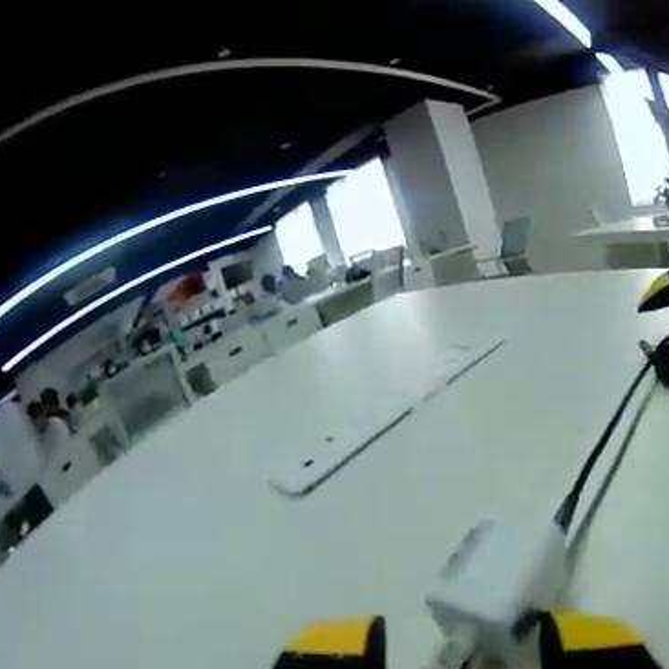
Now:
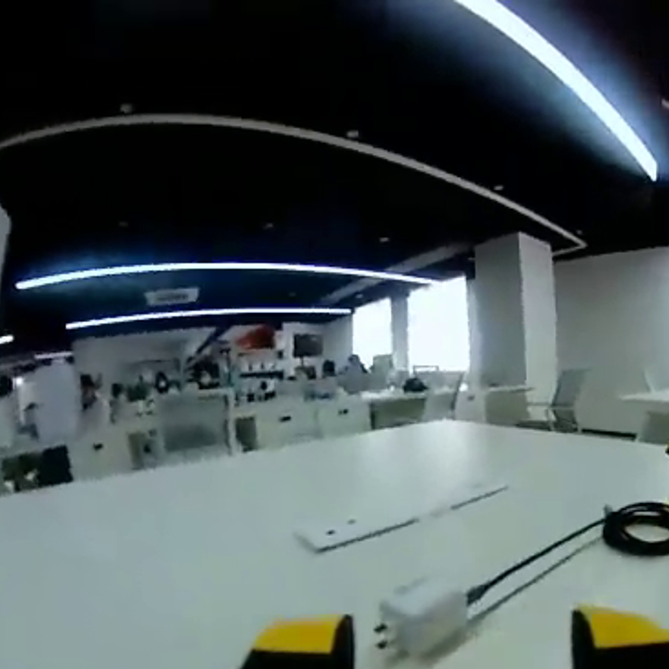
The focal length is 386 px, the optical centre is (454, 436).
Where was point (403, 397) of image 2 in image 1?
[347, 289]
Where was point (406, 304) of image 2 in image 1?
[326, 201]
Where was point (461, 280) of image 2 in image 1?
[376, 162]
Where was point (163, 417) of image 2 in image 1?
[115, 402]
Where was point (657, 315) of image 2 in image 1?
[590, 153]
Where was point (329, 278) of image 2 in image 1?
[241, 202]
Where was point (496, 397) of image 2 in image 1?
[442, 262]
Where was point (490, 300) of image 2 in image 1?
[412, 173]
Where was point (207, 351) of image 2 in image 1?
[143, 321]
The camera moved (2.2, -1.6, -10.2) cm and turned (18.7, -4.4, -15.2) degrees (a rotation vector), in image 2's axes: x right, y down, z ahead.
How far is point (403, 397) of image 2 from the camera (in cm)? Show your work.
Same point in image 1: (347, 289)
Lens distortion: too large to triangulate
Estimated depth ≈ 282.0 cm
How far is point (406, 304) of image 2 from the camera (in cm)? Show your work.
Same point in image 1: (326, 201)
Lens distortion: too large to triangulate
Estimated depth ≈ 600.5 cm
